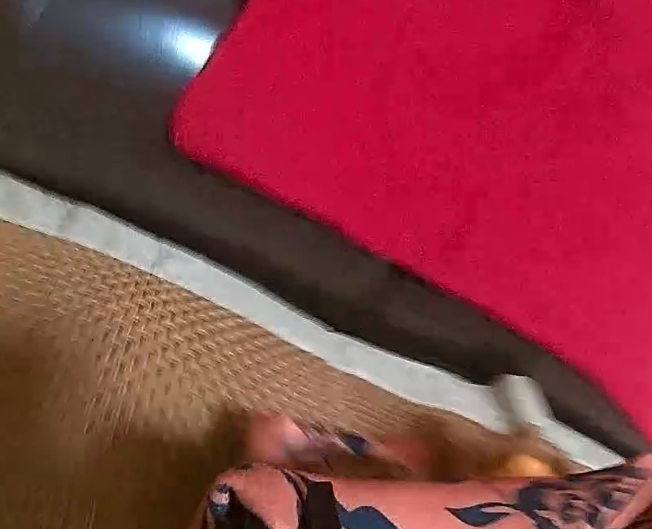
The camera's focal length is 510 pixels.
Q: depth from camera for the dark sofa at x=85, y=51
A) 61.9 centimetres
B) 26.0 centimetres
C) 40.1 centimetres
A: B
Q: Out of point x=423, y=98 and point x=494, y=286, which one is the farther away?
A) point x=423, y=98
B) point x=494, y=286
A: B
Q: Determine whether the red cushion at x=486, y=92 is positioned at a distance of less than 55 centimetres from the camera.
A) No
B) Yes
A: B
Q: Tell me which of point x=142, y=192 and point x=625, y=49 sits nearer to the lens.
A) point x=625, y=49
B) point x=142, y=192
A: B
Q: Between point x=289, y=141 and point x=636, y=201, which is further from where the shot was taken?
A) point x=636, y=201
B) point x=289, y=141
A: A
Q: Depth estimate for point x=67, y=424, please.
A) 31.7 centimetres
B) 13.7 centimetres
C) 20.9 centimetres
D) 48.2 centimetres
A: C
